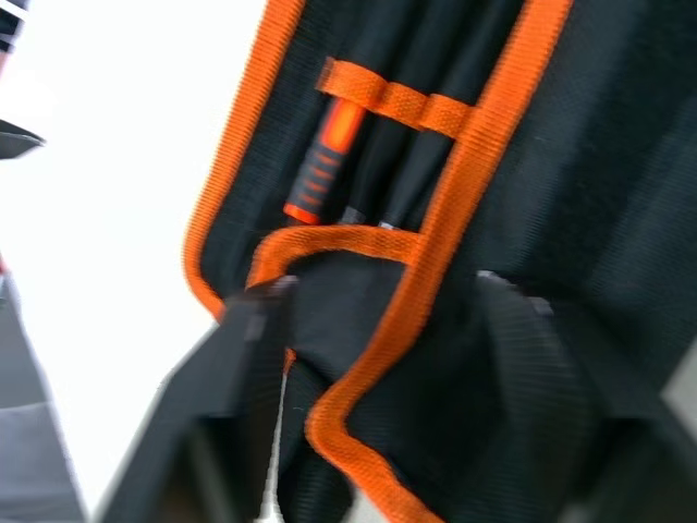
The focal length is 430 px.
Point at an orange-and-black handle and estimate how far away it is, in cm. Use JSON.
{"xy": [334, 136], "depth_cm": 12.2}
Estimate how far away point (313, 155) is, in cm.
12.6
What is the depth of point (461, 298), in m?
0.096
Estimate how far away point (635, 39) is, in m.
0.083
